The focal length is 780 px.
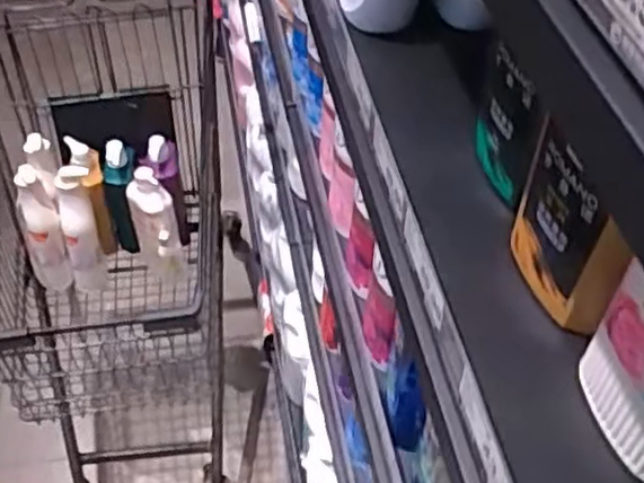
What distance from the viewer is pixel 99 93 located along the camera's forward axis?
143.6cm

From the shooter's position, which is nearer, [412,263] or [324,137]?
[412,263]

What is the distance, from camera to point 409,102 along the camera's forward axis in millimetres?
783

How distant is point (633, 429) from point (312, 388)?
93.8 centimetres

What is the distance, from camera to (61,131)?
4.711ft

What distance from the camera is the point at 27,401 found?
3.880 feet

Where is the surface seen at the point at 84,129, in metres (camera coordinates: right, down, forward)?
(-0.453, -0.213, 1.448)

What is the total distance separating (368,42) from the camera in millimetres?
792

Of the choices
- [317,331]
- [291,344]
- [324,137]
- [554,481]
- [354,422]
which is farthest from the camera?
[291,344]

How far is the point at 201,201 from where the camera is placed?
61.75 inches

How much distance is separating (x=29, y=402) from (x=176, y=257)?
0.371m

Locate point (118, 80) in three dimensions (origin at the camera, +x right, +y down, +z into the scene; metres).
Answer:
(-0.381, -0.302, 1.430)

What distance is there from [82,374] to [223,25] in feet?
5.556

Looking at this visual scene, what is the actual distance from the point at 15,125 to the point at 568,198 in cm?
118.1

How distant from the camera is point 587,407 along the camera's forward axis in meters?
0.510

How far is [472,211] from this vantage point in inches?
27.63

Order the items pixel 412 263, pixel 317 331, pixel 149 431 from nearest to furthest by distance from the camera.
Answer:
pixel 412 263
pixel 317 331
pixel 149 431

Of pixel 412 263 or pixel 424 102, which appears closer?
pixel 412 263

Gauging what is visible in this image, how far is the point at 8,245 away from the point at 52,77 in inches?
12.63

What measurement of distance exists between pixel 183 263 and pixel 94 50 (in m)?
0.426

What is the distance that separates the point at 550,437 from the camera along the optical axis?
0.508 m

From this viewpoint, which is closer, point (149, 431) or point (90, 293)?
point (90, 293)

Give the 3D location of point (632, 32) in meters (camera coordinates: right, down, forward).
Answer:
(0.097, -0.066, 0.251)
